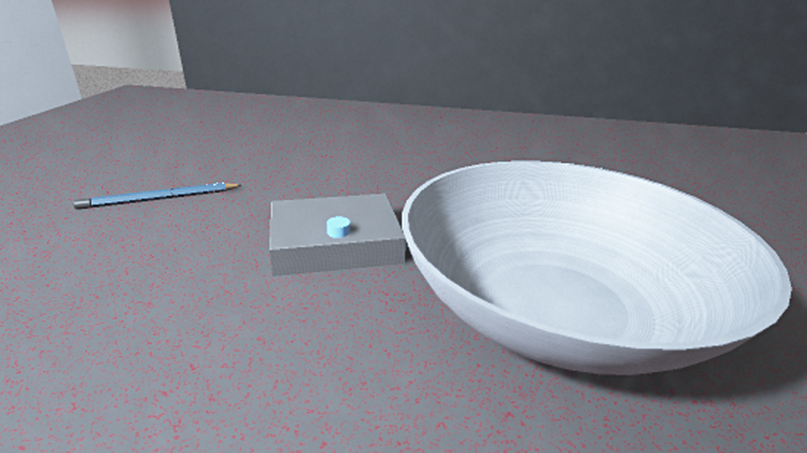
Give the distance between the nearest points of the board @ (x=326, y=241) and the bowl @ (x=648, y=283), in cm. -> roughly 2 centimetres
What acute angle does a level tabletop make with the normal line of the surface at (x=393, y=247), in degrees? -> roughly 0°
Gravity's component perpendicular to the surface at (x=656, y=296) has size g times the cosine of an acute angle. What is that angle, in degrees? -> roughly 35°
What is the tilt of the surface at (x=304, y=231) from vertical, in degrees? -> roughly 90°
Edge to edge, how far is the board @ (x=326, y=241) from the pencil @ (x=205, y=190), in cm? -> roughly 7 centimetres
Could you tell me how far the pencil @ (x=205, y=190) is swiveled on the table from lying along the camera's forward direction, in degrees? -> roughly 68°
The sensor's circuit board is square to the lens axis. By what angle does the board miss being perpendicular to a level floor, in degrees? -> roughly 29°
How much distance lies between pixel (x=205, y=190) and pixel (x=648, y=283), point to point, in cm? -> roughly 31 centimetres
